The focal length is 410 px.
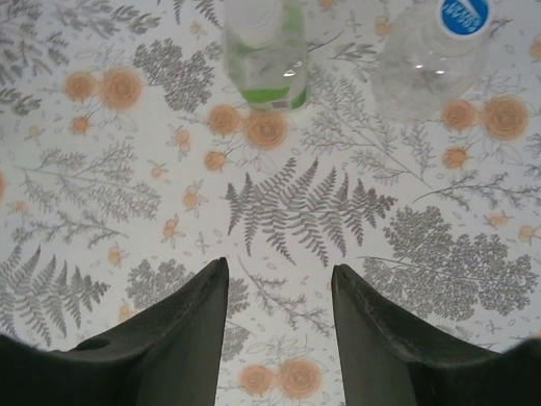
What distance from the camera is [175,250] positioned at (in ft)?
1.30

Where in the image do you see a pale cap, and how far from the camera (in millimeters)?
(253, 4), 225 millimeters

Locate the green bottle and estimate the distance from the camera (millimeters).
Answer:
(263,47), 258 millimeters

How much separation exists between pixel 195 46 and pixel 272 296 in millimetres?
248

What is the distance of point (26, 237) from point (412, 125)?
39.1 centimetres

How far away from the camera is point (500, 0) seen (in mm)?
363

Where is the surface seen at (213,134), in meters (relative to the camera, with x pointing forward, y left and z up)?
(0.392, 0.053, 0.064)

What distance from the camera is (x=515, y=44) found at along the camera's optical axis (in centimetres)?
36.1

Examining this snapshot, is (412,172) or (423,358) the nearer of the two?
(423,358)

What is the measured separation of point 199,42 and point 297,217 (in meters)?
0.19

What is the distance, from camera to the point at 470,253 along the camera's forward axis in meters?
0.36

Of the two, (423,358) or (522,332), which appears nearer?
(423,358)

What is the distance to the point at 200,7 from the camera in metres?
0.40

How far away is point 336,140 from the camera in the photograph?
0.38 m

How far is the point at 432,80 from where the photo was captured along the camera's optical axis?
26.4 centimetres

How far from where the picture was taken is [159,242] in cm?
39.8

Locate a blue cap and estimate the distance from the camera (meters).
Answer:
(464, 11), 0.213 meters

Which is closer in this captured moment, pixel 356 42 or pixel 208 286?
pixel 208 286

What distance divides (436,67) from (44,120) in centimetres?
36.4

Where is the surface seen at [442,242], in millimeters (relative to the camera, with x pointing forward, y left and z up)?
(367, -157, -36)
